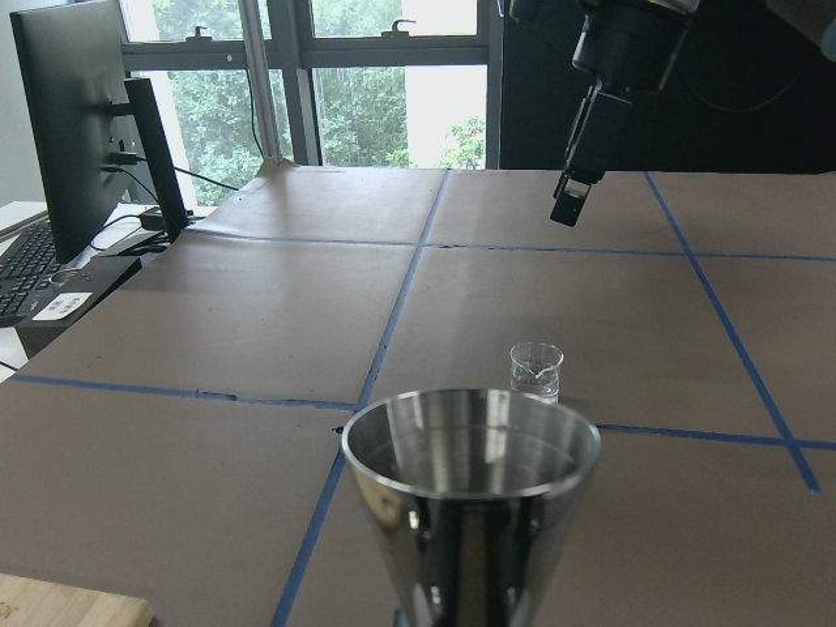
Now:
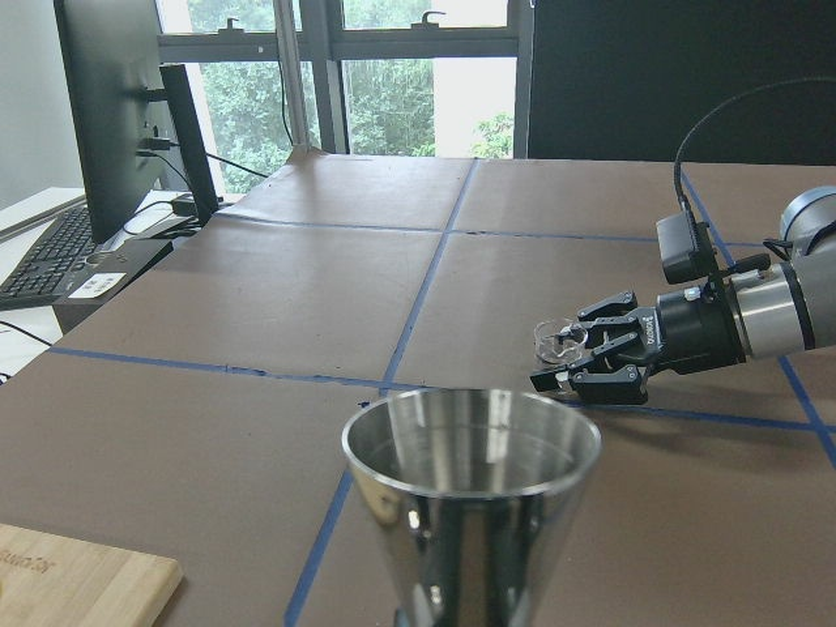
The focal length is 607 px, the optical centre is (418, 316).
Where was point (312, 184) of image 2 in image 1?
[284, 197]
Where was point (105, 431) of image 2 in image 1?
[70, 463]
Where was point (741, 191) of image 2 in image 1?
[709, 201]
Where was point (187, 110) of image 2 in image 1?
[154, 124]
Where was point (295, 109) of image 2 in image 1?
[265, 120]
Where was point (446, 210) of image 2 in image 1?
[419, 223]
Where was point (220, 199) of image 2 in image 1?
[189, 212]
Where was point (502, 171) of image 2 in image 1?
[474, 182]
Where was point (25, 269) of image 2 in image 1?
out of view
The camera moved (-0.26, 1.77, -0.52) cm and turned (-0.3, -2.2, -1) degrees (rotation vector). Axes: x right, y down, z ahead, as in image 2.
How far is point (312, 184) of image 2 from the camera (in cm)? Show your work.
Same point in image 1: (284, 197)
Lens distortion: small
With the camera's turn undone = (284, 197) rotated by (0.3, 2.2, 1) degrees = (310, 193)
Disparity in y = 193 - 184 = 9 px, too small to triangulate
Depth by eye ≈ 117.7 cm
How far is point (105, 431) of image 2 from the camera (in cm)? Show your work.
Same point in image 1: (70, 463)
Lens distortion: small
With the camera's turn undone = (70, 463) rotated by (0.3, 2.2, 1) degrees = (98, 451)
Disparity in y = 451 - 431 = 20 px
Pixels from centre = 451 - 316 = 135 px
Depth = (focal length · move down - pixels from centre · move ahead) / disparity = (607 · 1.77 - 135 · (-0.52)) / 20 = (1074.39 - (-70.2)) / 20 = 1144.59 / 20 = 57.2 cm
